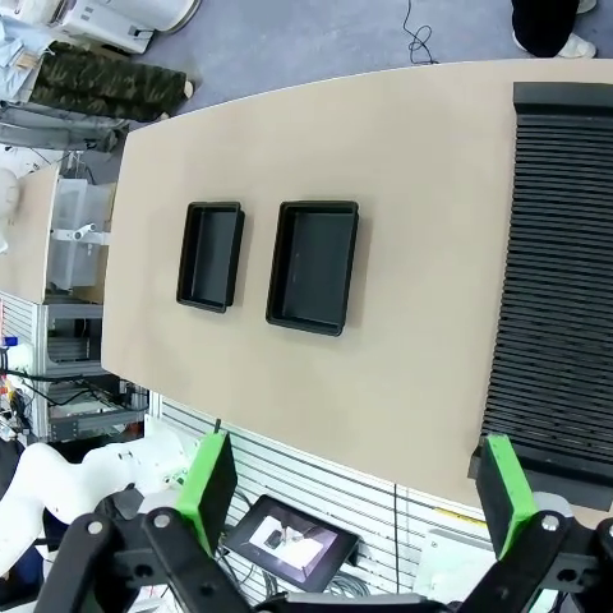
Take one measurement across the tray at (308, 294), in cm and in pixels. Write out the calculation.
Physical size ≈ 19.0 cm
Edges: (304, 330), (320, 202)
Size in the image = √((320 − 304)² + (330 − 202)²) = 129 px
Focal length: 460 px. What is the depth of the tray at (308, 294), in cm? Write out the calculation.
Depth = focal length × physical size / size in the image = 460 × 19.0 / 129 = 67.8 cm
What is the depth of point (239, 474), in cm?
97.1
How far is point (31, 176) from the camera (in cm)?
169.9
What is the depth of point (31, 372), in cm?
162.7
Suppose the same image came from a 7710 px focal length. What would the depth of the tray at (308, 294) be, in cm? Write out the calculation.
Depth = focal length × physical size / size in the image = 7710 × 19.0 / 129 = 1135.6 cm
